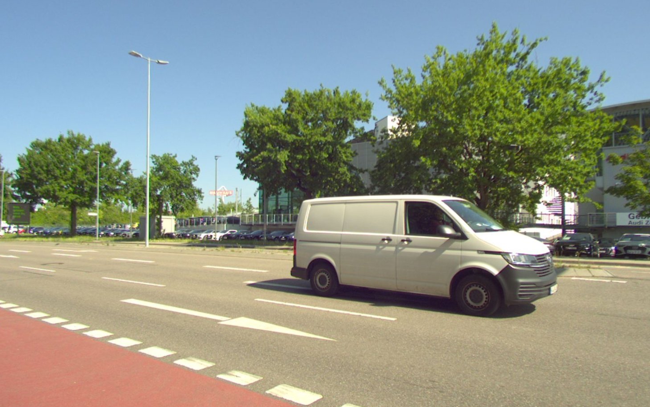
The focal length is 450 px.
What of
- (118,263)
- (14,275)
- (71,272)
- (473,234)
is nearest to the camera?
(473,234)

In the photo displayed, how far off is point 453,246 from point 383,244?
4.00ft

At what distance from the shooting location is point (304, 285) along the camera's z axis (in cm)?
898

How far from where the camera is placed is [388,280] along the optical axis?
7773 mm

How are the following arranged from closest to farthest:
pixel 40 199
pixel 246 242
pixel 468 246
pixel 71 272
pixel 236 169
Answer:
pixel 468 246
pixel 71 272
pixel 236 169
pixel 246 242
pixel 40 199

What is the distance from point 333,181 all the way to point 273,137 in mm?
5281

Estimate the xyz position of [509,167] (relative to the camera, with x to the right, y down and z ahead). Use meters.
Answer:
(10.64, -2.01, 26.25)

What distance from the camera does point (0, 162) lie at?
74.8 metres

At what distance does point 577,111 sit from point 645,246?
7.45 metres

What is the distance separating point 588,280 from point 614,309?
161 inches

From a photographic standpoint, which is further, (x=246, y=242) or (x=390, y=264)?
(x=246, y=242)

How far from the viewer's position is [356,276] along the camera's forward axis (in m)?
8.17

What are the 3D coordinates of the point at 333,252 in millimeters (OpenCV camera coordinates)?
(155, 903, 8501)

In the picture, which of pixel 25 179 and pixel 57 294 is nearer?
pixel 57 294

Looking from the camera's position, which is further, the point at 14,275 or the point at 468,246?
the point at 14,275

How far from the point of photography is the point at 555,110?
24.1 m

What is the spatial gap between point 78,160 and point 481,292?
6187 centimetres

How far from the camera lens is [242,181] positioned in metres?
31.3

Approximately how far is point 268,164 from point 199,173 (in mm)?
19208

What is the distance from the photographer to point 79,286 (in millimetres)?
10676

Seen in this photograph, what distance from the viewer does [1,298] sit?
902cm

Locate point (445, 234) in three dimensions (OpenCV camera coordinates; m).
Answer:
(1.94, 0.49, 7.28)

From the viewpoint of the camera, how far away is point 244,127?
98.2ft
